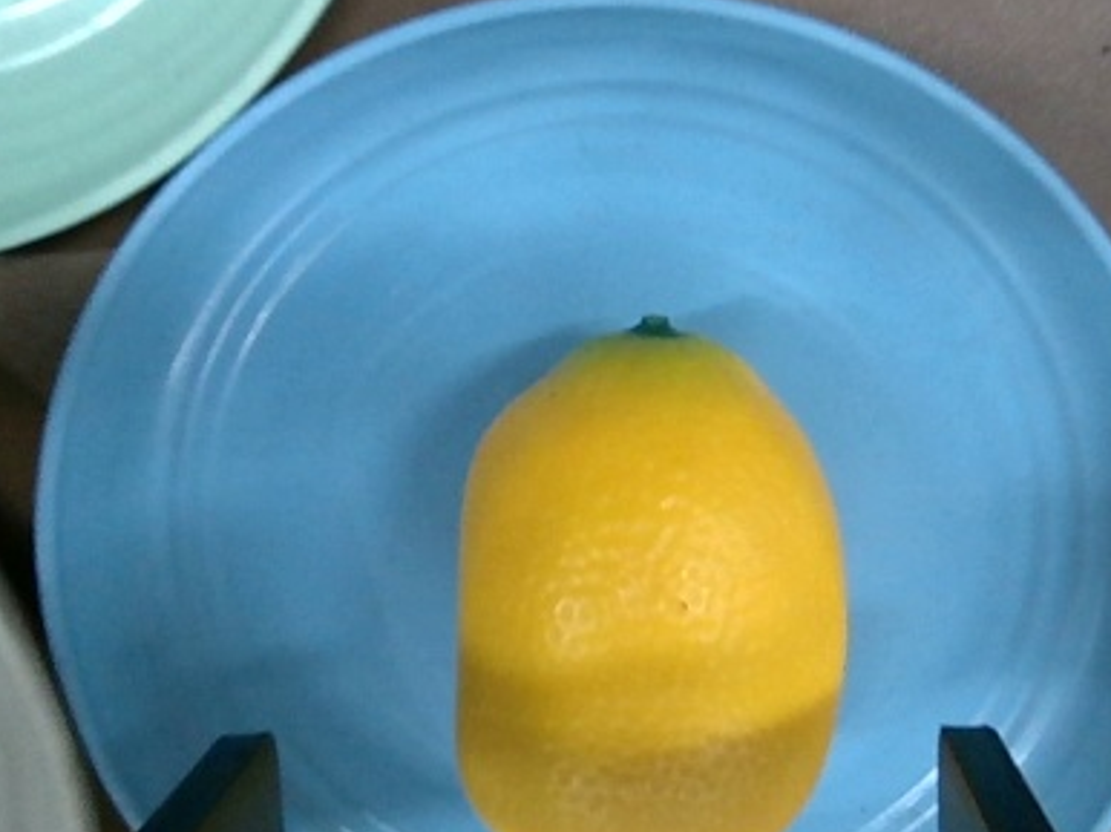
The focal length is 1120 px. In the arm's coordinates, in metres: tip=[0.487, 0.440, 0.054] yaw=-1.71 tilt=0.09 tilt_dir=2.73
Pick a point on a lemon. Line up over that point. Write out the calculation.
Lemon: at (654, 600)
Spot straight below the gripper: (610, 749)
Offset right in the image ~ 0.008 m
Offset up in the image ~ 0.024 m
Image right, in the arm's axes = (cos(yaw), sin(yaw)) = (cos(-1.71), sin(-1.71)) = (-0.139, -0.990)
Image up, in the arm's axes = (-sin(yaw), cos(yaw)) = (0.990, -0.139)
Move = offset right * image right + offset up * image up = 0.008 * (-0.139, -0.990) + 0.024 * (0.990, -0.139) = (0.023, -0.011) m
Target = tip + move = (0.487, 0.440) + (0.023, -0.011) = (0.510, 0.429) m
Distance to move = sqrt(0.023**2 + (-0.011)**2) = 0.025 m
Lined up before moving (within 0.02 m)? 0.025 >= 0.02, so no
